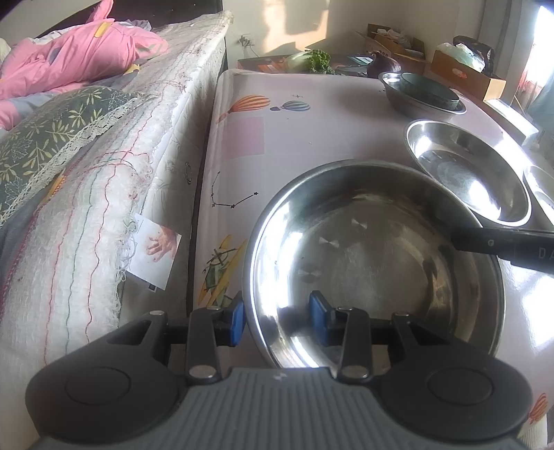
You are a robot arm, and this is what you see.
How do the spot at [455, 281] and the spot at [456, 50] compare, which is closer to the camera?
the spot at [455, 281]
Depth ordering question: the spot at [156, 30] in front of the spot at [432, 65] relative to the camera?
no
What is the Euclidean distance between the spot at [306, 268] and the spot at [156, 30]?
about 1665 millimetres
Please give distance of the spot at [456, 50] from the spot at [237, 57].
about 1439 millimetres
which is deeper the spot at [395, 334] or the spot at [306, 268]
the spot at [306, 268]
